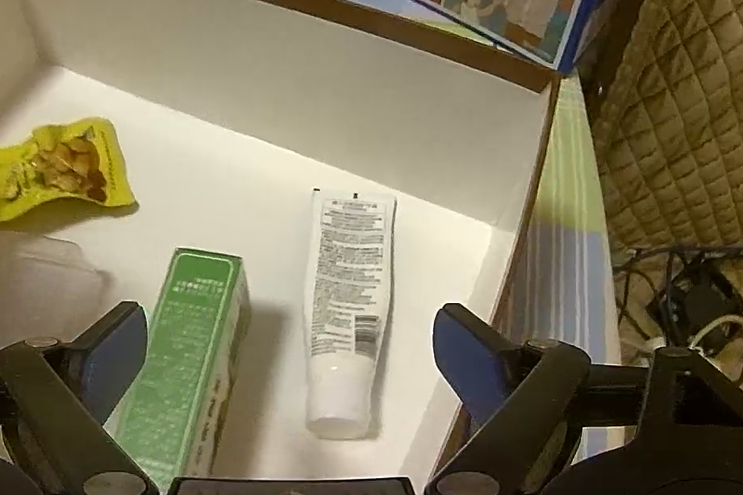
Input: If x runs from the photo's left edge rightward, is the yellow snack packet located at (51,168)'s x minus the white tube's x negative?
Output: yes
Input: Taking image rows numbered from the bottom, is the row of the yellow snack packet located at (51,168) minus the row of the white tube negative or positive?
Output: positive
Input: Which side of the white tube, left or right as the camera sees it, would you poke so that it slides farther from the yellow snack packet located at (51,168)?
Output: left
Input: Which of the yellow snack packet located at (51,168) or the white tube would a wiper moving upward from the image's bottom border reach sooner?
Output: the white tube
